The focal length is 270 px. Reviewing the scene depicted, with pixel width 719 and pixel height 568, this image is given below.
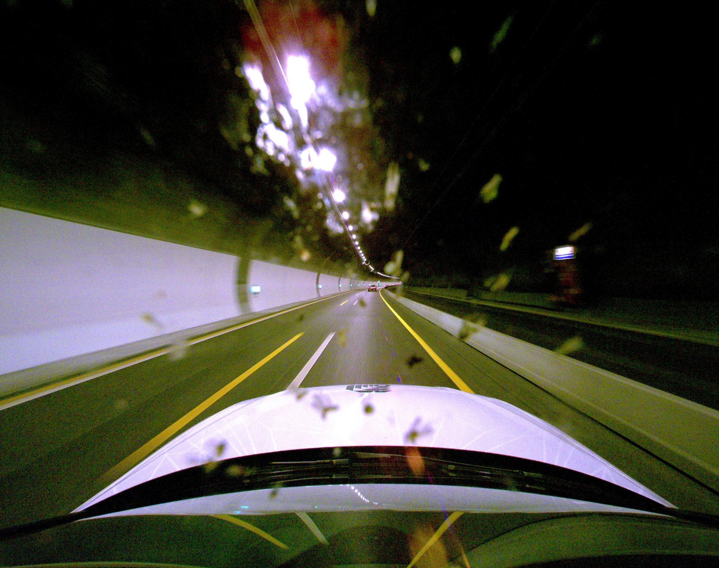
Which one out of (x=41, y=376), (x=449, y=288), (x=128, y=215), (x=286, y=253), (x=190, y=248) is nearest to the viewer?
(x=41, y=376)

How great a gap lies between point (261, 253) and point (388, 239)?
26274 millimetres

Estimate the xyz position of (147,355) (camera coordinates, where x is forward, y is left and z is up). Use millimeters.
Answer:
(5983, 4816, -1606)

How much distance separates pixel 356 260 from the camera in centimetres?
5719

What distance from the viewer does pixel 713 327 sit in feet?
24.7

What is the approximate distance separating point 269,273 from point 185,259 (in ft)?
27.7

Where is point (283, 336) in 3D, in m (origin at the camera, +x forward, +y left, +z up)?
(7.94, 2.40, -1.59)

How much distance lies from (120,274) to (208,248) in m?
3.88

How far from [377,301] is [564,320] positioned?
14.6 m

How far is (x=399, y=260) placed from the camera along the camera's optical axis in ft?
205

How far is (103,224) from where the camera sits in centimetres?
668

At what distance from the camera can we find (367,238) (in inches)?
1507

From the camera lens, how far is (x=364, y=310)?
15.6 meters

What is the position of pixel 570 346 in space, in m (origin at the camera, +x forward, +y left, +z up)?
(6.26, -4.79, -1.48)

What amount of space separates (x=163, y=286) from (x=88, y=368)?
181 inches

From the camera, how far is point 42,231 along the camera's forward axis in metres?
5.53

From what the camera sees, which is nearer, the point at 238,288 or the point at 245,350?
the point at 245,350

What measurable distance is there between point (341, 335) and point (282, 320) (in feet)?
15.1

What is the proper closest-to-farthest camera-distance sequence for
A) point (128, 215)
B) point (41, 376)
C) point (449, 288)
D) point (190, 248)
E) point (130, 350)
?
point (41, 376) < point (130, 350) < point (128, 215) < point (190, 248) < point (449, 288)

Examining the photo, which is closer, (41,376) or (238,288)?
(41,376)

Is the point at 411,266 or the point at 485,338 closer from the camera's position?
the point at 485,338

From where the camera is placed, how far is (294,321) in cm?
1121

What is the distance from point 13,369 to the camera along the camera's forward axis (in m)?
4.95
